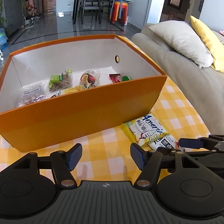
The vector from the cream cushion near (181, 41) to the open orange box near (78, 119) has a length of 70.7 centimeters.
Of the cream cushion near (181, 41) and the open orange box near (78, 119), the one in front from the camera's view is the open orange box.
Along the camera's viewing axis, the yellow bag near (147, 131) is 24.7 centimeters out.
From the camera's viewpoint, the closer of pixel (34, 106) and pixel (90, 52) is pixel (34, 106).
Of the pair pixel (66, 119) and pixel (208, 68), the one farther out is pixel (208, 68).
